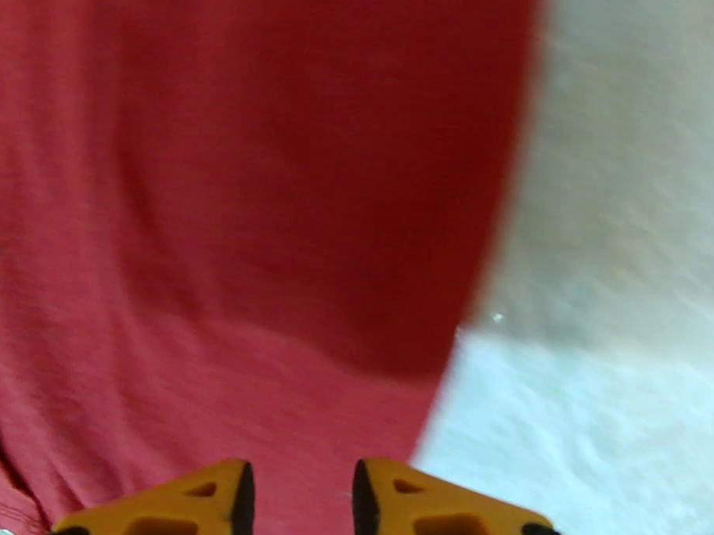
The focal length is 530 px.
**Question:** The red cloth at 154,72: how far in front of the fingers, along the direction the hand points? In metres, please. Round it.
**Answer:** The red cloth at 154,72: 0.05 m.

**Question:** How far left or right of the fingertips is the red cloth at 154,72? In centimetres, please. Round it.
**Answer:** Something like 3 cm to the left.

